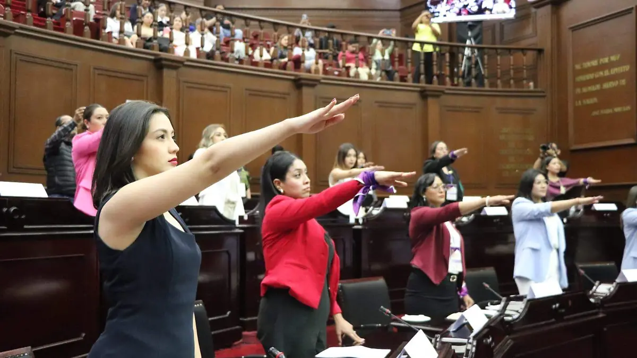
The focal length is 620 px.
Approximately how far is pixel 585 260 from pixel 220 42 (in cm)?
482

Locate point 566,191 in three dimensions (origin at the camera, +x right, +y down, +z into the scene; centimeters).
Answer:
(282, 15, 712)

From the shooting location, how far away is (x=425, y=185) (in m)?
3.64

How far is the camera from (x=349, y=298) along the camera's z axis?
10.5ft

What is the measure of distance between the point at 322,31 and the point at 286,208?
638 centimetres

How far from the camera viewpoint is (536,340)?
2711mm

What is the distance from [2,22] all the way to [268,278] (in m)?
4.42

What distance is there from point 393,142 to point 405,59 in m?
1.38

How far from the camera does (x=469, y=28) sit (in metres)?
9.50

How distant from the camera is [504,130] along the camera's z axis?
29.9 ft

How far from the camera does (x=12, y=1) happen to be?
20.5 feet

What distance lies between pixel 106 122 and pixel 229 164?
356 mm

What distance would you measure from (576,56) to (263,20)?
4441mm

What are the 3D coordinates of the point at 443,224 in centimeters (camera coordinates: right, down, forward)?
(72, 26, 358)

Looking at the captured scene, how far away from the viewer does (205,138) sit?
4.93 m

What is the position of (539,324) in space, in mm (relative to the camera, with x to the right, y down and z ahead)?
(980, 647, 2770)

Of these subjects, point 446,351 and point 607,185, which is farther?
point 607,185

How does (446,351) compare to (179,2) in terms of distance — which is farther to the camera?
(179,2)

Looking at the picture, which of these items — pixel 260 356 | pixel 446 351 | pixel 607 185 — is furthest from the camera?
pixel 607 185

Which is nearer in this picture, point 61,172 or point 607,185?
point 61,172

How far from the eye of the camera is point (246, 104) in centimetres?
766

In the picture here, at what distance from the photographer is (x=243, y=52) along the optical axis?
7723 mm

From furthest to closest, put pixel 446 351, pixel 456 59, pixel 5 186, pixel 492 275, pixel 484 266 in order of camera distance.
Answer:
pixel 456 59 → pixel 484 266 → pixel 492 275 → pixel 5 186 → pixel 446 351
